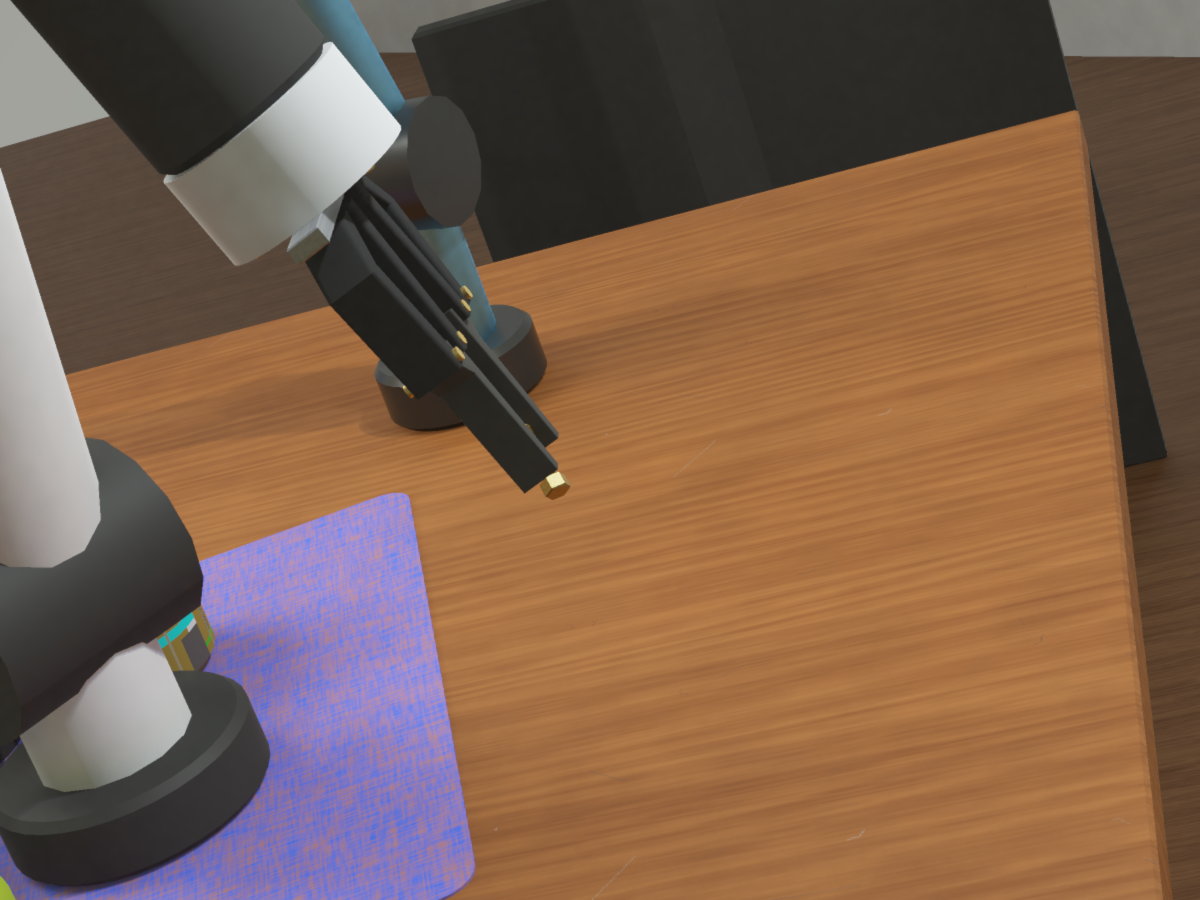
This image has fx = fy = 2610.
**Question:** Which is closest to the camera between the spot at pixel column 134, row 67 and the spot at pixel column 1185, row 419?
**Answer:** The spot at pixel column 134, row 67 is the nearer one.

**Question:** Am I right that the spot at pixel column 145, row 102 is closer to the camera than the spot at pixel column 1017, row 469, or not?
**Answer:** Yep.

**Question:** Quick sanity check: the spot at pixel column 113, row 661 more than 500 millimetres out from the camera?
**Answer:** Yep.

